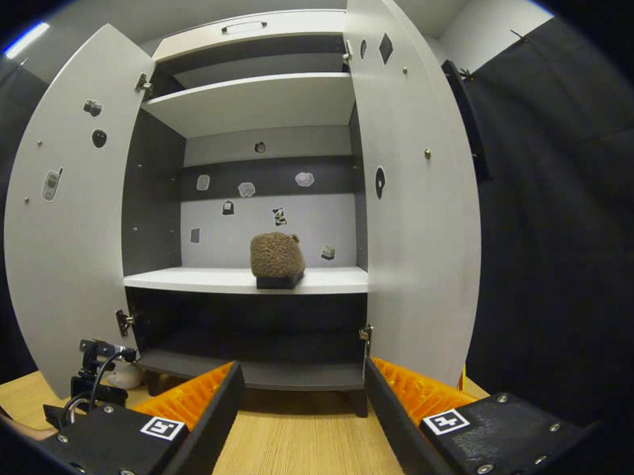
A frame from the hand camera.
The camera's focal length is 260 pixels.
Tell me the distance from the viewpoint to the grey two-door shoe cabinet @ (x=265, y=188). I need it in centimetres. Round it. 70 centimetres, roughly.
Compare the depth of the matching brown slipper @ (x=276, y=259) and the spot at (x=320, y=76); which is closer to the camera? Going with the matching brown slipper @ (x=276, y=259).
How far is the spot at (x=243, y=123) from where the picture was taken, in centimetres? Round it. It's about 63 centimetres away.
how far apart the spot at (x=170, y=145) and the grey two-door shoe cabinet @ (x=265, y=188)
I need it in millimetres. Roughly 317 millimetres.
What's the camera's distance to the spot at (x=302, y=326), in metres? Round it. Depth: 0.68 metres.
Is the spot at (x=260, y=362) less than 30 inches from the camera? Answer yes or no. Yes.
